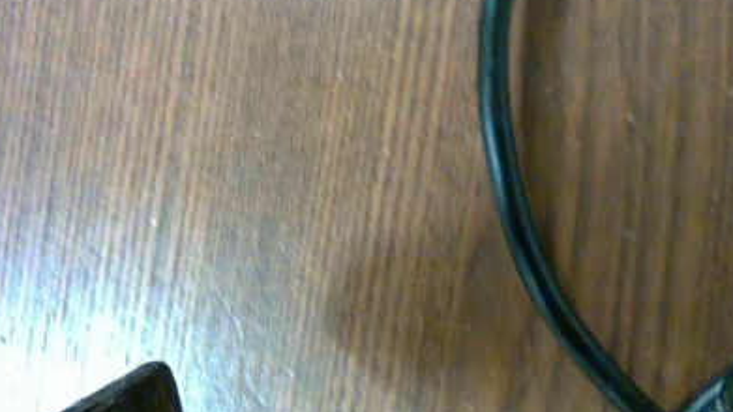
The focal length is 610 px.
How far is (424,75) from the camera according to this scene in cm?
11.6

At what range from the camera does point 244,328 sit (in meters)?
0.128

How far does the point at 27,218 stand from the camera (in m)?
0.139

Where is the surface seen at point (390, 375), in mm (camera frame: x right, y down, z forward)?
(5, 33, 120)

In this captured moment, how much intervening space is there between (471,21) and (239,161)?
0.054 m

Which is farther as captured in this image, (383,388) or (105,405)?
(383,388)

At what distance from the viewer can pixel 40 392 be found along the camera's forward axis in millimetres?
140

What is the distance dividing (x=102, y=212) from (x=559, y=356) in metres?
0.097

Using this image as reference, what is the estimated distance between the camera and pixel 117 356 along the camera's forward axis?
0.443ft

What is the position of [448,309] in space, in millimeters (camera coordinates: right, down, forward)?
(16, 20, 117)

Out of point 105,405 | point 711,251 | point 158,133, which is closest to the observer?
point 105,405

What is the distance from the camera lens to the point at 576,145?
110 mm

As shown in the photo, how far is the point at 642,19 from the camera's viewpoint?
10.6 cm

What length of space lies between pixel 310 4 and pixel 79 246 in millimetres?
70

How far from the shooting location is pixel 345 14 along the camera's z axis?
0.393ft

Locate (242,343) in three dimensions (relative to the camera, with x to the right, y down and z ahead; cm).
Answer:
(-2.4, 2.7, 12.8)

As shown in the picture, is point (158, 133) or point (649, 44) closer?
point (649, 44)

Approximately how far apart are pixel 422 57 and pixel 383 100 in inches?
0.45

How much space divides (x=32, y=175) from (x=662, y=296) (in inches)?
5.13

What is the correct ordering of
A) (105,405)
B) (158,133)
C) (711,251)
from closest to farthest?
1. (105,405)
2. (711,251)
3. (158,133)

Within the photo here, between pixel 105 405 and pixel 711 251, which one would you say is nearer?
pixel 105 405

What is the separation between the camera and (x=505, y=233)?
0.369ft
